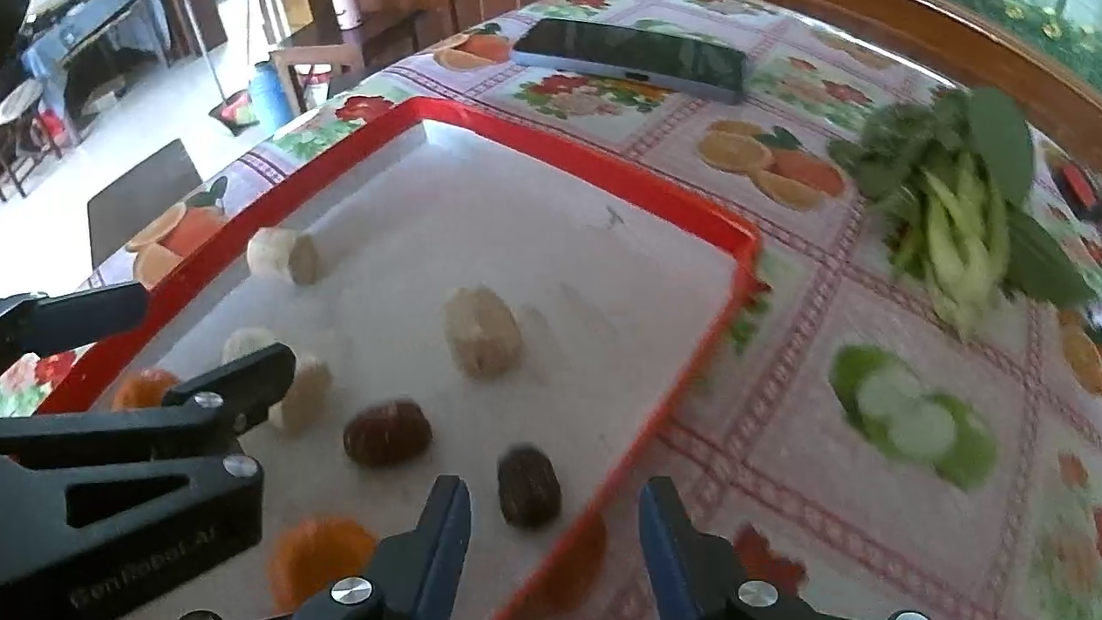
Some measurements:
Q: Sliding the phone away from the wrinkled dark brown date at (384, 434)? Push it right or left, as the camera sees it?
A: right
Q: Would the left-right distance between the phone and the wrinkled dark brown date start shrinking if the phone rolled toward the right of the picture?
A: no
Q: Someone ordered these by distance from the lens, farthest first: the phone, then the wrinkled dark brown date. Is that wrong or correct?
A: correct
